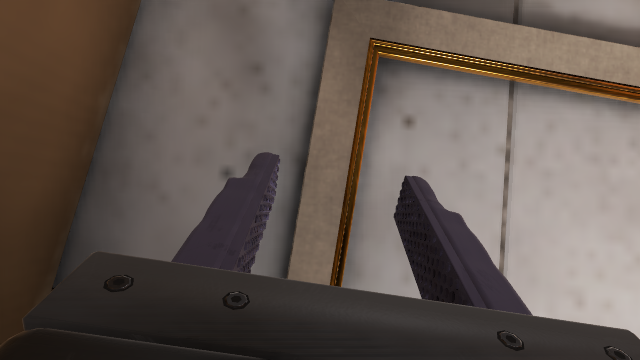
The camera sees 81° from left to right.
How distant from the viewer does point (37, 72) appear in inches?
6.44

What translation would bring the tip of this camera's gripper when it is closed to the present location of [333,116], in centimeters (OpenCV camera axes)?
(-0.1, -4.0, 3.1)

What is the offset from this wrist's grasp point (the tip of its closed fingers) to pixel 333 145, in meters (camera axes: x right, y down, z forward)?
(-0.001, -0.023, 0.030)

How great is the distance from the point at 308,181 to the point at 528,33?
0.521ft

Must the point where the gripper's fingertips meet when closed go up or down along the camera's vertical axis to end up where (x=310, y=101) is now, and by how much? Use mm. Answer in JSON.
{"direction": "up", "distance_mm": 52}

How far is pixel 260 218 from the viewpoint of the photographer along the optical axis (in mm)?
132

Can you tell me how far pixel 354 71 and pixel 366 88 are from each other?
0.040 feet

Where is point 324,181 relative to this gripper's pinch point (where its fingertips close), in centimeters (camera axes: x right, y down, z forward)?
(-0.6, -0.3, 2.9)

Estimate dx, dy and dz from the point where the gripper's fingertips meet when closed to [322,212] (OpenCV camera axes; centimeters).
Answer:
(-0.8, 1.5, 2.8)

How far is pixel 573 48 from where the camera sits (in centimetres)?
22.5

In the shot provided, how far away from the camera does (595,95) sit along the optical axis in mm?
230

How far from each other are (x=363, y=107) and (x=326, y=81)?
0.03 meters

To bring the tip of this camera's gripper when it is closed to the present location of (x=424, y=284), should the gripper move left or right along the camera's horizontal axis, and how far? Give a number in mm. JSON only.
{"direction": "right", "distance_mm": 27}

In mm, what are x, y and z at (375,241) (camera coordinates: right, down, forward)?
(34, 37, 228)

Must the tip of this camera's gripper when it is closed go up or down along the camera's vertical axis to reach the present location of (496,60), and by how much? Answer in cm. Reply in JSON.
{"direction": "up", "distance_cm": 7.4}

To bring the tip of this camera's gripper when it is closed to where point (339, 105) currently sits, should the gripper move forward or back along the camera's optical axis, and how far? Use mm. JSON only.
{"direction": "forward", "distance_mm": 32}

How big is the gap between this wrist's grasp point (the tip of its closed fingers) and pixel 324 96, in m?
0.06

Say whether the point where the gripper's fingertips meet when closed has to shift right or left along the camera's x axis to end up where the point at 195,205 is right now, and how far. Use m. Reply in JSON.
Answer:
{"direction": "left", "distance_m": 0.084}

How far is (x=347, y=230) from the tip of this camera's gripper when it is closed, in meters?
0.04

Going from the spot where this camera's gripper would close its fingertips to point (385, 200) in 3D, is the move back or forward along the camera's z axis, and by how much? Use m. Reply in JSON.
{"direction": "forward", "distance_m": 0.044}
